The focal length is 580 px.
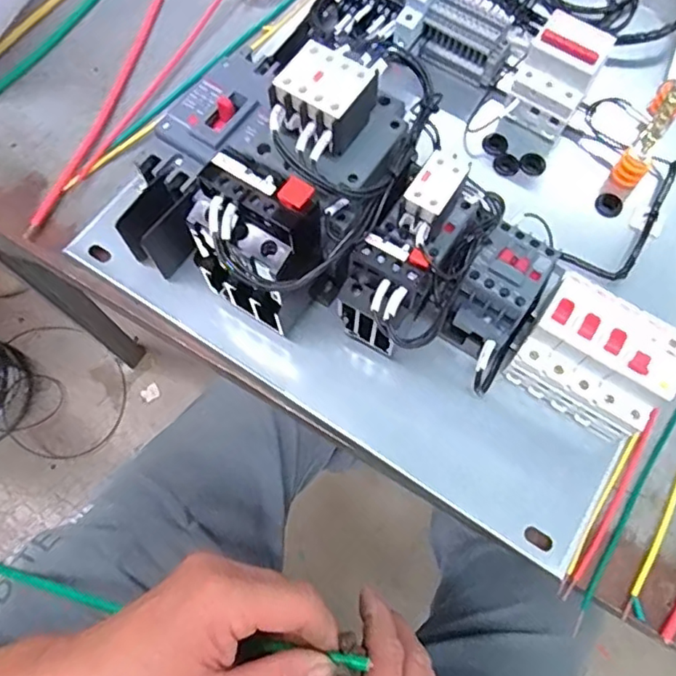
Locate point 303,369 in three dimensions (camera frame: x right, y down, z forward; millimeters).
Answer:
(-26, 24, 452)

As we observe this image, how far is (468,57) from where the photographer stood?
0.49m

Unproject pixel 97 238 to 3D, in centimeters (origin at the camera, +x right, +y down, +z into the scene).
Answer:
(-18.7, -7.8, 46.0)

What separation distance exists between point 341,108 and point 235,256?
10.2 cm

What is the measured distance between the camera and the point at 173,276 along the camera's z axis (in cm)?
44.5

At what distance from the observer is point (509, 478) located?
1.300ft

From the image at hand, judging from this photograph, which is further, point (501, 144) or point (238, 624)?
point (501, 144)

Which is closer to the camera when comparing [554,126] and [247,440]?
[554,126]

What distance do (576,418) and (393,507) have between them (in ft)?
2.14

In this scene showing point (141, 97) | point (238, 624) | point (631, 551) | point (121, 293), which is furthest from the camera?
point (141, 97)

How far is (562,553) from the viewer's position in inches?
14.80

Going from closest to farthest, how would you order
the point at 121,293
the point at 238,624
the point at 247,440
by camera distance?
the point at 238,624, the point at 121,293, the point at 247,440

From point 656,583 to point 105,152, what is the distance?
529 millimetres

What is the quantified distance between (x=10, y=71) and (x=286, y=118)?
33.8 centimetres

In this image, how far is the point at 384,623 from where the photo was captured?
0.35 metres

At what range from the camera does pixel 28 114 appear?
50.9 cm

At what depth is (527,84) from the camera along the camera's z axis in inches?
17.90

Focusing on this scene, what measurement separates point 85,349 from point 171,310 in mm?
726

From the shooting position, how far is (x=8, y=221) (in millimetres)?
472

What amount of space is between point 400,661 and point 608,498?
0.18 m

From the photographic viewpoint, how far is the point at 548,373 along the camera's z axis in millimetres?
370

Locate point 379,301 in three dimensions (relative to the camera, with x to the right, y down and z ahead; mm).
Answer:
(25, -22, 341)

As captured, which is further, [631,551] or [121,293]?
[121,293]
